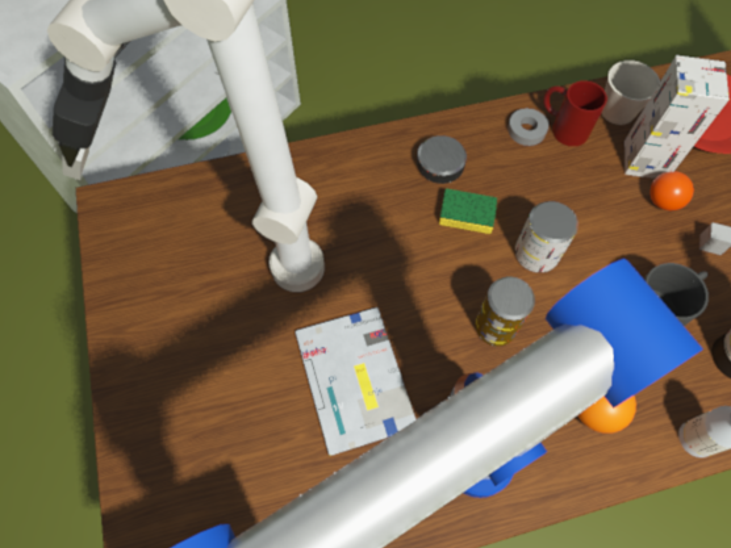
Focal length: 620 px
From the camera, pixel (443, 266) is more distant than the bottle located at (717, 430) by twenty-one centimetres.
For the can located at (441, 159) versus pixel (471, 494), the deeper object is the can located at (441, 159).
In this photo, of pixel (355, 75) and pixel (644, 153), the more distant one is pixel (355, 75).
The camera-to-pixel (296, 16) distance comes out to two hundred twenty centimetres.
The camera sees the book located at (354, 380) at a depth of ninety-four centimetres.
